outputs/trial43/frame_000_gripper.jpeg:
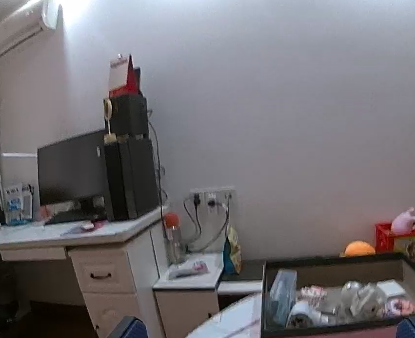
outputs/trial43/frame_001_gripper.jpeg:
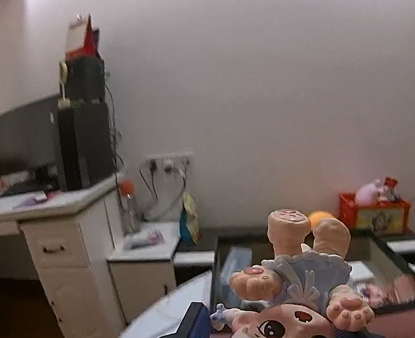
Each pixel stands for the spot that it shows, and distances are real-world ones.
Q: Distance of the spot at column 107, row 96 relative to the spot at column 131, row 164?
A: 0.38 m or so.
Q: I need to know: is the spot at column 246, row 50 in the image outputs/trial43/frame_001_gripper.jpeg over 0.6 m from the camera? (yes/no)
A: Yes.
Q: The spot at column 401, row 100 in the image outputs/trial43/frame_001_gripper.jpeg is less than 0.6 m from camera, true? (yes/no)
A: No.
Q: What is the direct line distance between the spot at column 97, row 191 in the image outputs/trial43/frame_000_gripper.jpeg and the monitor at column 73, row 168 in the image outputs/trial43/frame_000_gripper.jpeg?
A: Straight line: 0.22 m.
